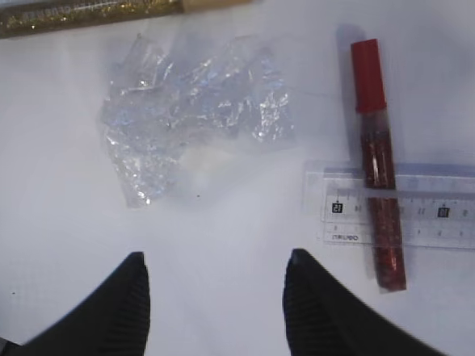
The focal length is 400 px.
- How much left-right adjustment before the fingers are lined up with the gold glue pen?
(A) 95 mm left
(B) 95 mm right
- A
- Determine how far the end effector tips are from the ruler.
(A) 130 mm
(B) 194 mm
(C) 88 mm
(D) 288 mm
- A
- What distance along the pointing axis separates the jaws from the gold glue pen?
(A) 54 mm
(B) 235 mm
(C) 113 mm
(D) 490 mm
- C
